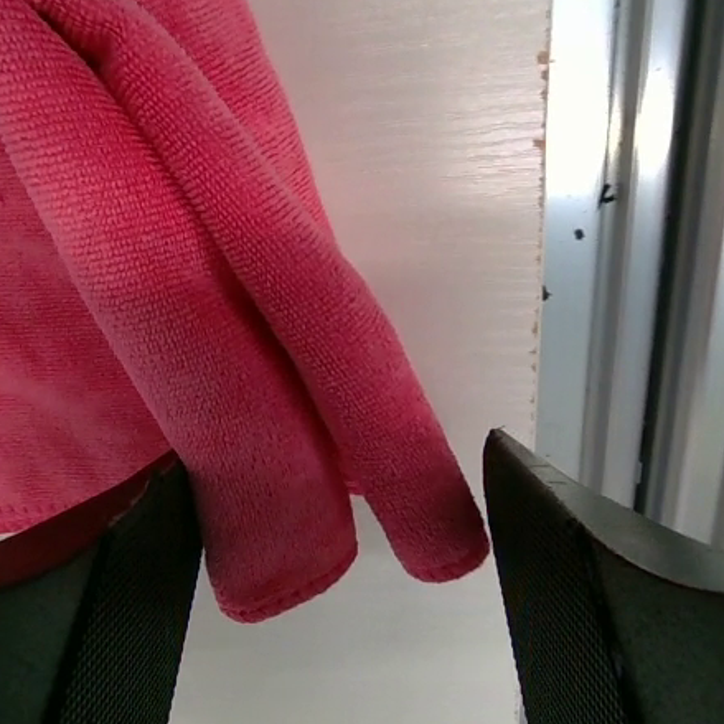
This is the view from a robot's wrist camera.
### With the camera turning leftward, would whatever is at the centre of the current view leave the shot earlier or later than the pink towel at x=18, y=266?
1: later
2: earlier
2

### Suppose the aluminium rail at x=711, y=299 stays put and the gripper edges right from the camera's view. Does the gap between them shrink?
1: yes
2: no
1

